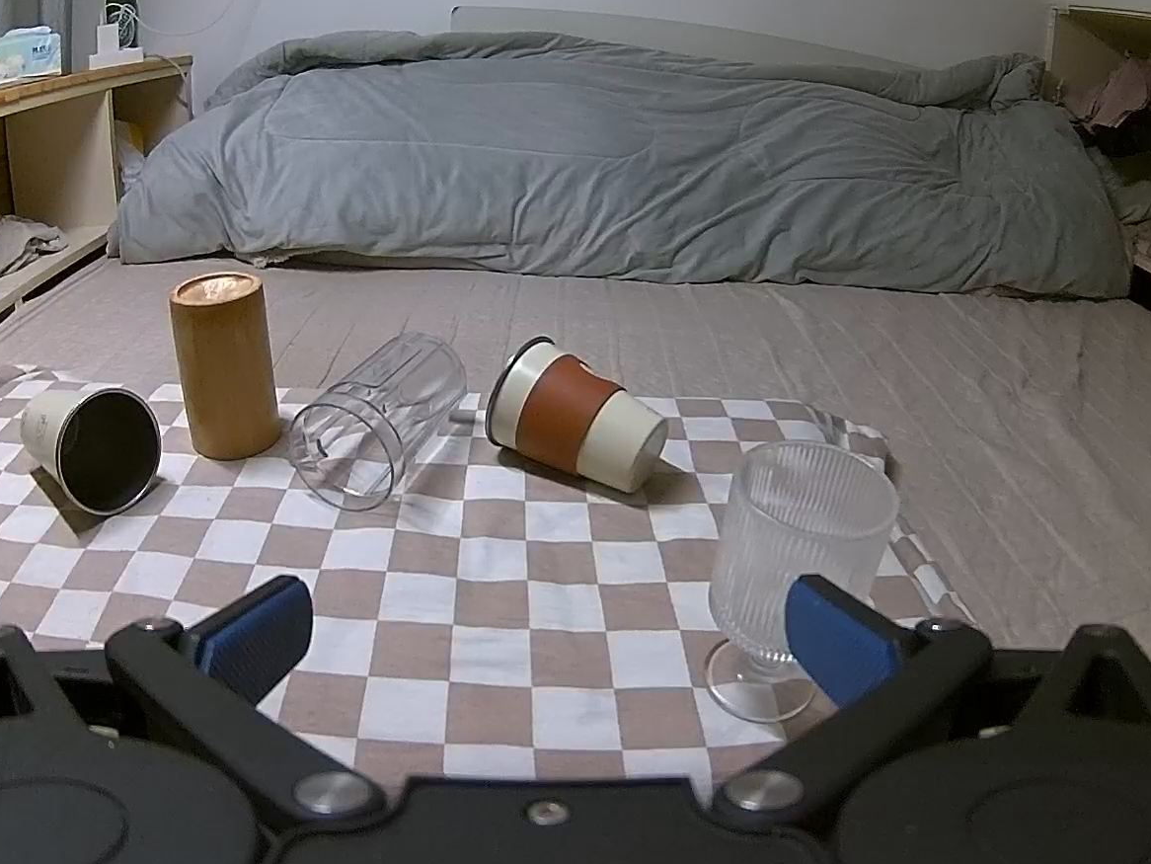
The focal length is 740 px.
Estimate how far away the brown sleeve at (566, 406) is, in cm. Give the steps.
Physical size ≈ 6.9 cm
Edges: (537, 461), (587, 368)
Apparent size = √((587 − 537)² + (461 − 368)²) = 106 px
Distance = focal length × physical size / apparent size = 740 × 6.9 / 106 = 48.2 cm
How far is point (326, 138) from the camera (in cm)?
108.0
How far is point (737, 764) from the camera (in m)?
0.299
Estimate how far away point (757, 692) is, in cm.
33.5
